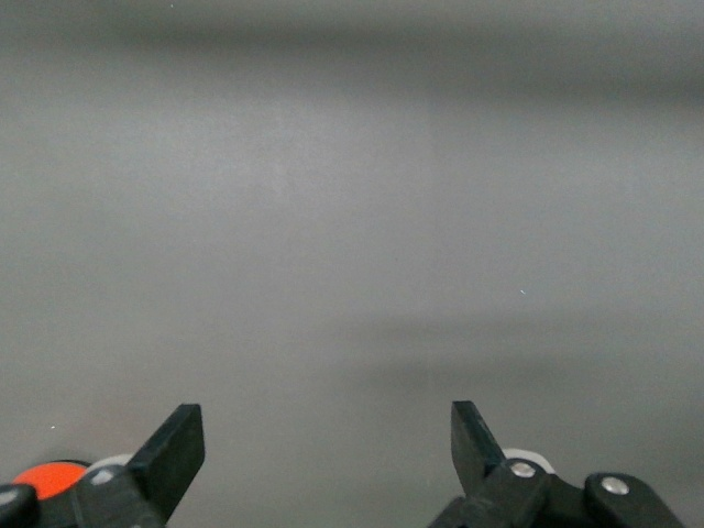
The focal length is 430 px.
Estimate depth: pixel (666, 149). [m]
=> 0.60 metres.
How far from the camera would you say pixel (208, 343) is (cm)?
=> Estimated at 62 centimetres.
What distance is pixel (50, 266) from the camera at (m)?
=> Roughly 0.60 metres.
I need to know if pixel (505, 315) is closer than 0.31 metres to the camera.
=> no
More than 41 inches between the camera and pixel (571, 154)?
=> no
